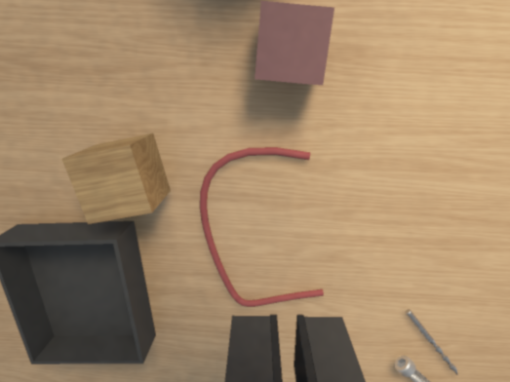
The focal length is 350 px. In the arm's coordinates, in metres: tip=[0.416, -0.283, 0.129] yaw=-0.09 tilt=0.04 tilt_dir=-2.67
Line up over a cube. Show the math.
Cube: at (294, 42)
Where the gripper would land: (278, 213)
Error right in the picture ~ 0.003 m
Error up in the picture ~ 0.093 m
Picture right, in the arm's axes = (cos(yaw), sin(yaw)) = (cos(-0.09), sin(-0.09)) = (0.996, -0.090)
Picture up, in the arm's axes = (-sin(yaw), cos(yaw)) = (0.090, 0.996)
Move = error right * picture right + error up * picture up = 0.003 * (0.996, -0.090) + 0.093 * (0.090, 0.996) = (0.011, 0.092) m
New position = tip + move = (0.416, -0.283) + (0.011, 0.092) = (0.427, -0.191) m
Length of the move = sqrt(0.011**2 + 0.092**2) = 0.093 m
Lined up already (within 0.02 m)? 0.093 >= 0.02, so no
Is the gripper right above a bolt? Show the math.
Bolt: at (417, 376)
Where the gripper would land: (278, 213)
Error right in the picture ~ 0.101 m
Error up in the picture ~ -0.116 m
Picture right, in the arm's axes = (cos(yaw), sin(yaw)) = (cos(-0.09), sin(-0.09)) = (0.996, -0.090)
Picture up, in the arm's axes = (-sin(yaw), cos(yaw)) = (0.090, 0.996)
Move = error right * picture right + error up * picture up = 0.101 * (0.996, -0.090) + (-0.116) * (0.090, 0.996) = (0.090, -0.125) m
New position = tip + move = (0.416, -0.283) + (0.090, -0.125) = (0.506, -0.408) m
Length of the move = sqrt(0.090**2 + (-0.125)**2) = 0.154 m
Lined up (within 0.02 m)? 0.154 >= 0.02, so no
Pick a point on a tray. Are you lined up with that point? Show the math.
Tray: at (76, 291)
Where the gripper would land: (278, 213)
Error right in the picture ~ -0.136 m
Error up in the picture ~ -0.060 m
Picture right, in the arm's axes = (cos(yaw), sin(yaw)) = (cos(-0.09), sin(-0.09)) = (0.996, -0.090)
Picture up, in the arm's axes = (-sin(yaw), cos(yaw)) = (0.090, 0.996)
Move = error right * picture right + error up * picture up = -0.136 * (0.996, -0.090) + (-0.060) * (0.090, 0.996) = (-0.141, -0.048) m
New position = tip + move = (0.416, -0.283) + (-0.141, -0.048) = (0.275, -0.331) m
Length of the move = sqrt((-0.141)**2 + (-0.048)**2) = 0.149 m
Lined up (within 0.02 m)? 0.149 >= 0.02, so no
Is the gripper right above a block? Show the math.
Block: at (118, 178)
Where the gripper would land: (278, 213)
Error right in the picture ~ -0.081 m
Error up in the picture ~ 0.031 m
Picture right, in the arm's axes = (cos(yaw), sin(yaw)) = (cos(-0.09), sin(-0.09)) = (0.996, -0.090)
Picture up, in the arm's axes = (-sin(yaw), cos(yaw)) = (0.090, 0.996)
Move = error right * picture right + error up * picture up = -0.081 * (0.996, -0.090) + 0.031 * (0.090, 0.996) = (-0.078, 0.038) m
New position = tip + move = (0.416, -0.283) + (-0.078, 0.038) = (0.338, -0.245) m
Length of the move = sqrt((-0.078)**2 + 0.038**2) = 0.087 m
Lined up (within 0.02 m)? 0.087 >= 0.02, so no
